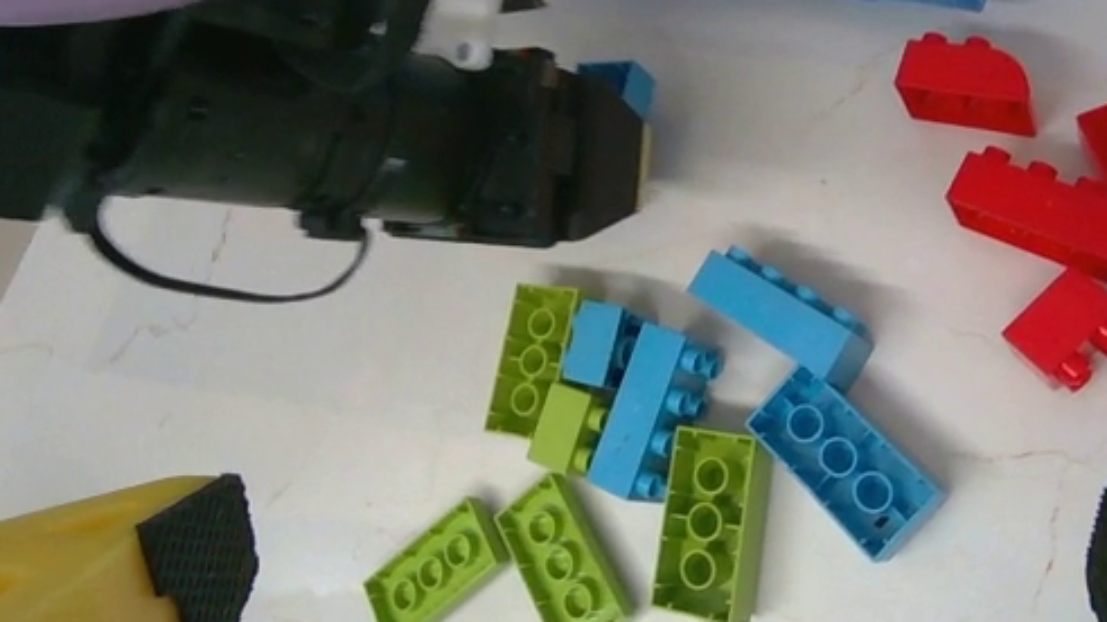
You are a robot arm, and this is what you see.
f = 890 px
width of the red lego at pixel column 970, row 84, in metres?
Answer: roughly 0.03m
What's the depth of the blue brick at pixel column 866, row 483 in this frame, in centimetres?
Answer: roughly 30cm
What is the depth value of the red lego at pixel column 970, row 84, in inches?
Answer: roughly 12in
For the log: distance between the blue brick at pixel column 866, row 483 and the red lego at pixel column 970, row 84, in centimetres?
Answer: roughly 14cm
